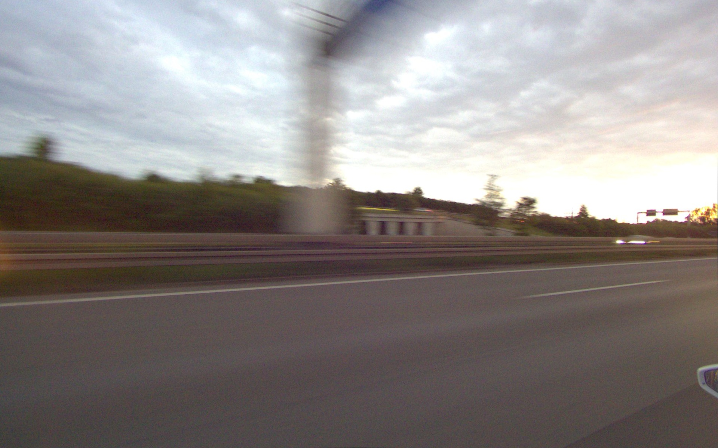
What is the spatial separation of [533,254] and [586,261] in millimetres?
2495

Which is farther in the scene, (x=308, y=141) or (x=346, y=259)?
(x=308, y=141)

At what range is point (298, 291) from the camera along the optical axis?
330 inches

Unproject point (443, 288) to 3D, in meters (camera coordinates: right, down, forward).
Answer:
(2.05, 1.50, 9.24)

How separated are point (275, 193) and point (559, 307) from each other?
142 ft

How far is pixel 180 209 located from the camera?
34.3 metres

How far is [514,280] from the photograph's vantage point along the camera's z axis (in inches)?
427

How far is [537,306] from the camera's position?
732 cm

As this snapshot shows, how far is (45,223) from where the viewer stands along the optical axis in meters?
31.6

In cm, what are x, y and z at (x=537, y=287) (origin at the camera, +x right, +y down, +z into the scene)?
(464, 154, 971)

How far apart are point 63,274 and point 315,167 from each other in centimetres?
723

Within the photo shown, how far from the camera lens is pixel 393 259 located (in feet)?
41.1

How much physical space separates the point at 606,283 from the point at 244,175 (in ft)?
152

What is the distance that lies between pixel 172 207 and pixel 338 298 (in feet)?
106

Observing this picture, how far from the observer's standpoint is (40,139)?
1451 inches

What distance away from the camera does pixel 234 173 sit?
49.5 m

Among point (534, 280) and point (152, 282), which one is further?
point (534, 280)

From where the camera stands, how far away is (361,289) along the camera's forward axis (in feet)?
29.0

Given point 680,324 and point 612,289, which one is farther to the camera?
point 612,289

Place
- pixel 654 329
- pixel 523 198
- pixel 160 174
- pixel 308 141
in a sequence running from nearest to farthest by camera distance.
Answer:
pixel 654 329, pixel 308 141, pixel 160 174, pixel 523 198

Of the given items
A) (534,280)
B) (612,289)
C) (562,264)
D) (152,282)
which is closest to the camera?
(152,282)

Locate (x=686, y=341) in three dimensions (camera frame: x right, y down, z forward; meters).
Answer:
(4.59, 1.55, 5.20)

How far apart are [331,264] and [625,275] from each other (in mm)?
10353
